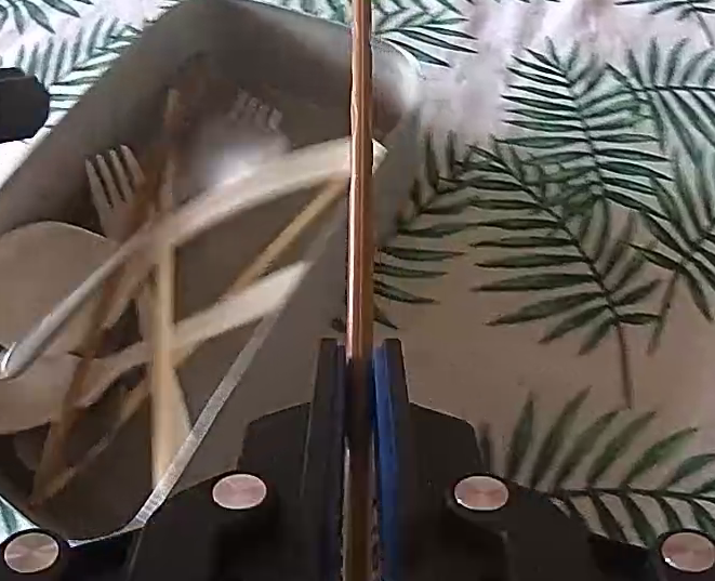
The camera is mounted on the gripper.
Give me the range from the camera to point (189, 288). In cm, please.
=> 25.4cm
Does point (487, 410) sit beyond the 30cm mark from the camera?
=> nope
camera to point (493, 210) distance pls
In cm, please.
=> 26.8cm
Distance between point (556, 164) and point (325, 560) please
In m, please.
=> 0.236m
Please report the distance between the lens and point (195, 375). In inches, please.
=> 9.2in
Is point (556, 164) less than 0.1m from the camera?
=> nope
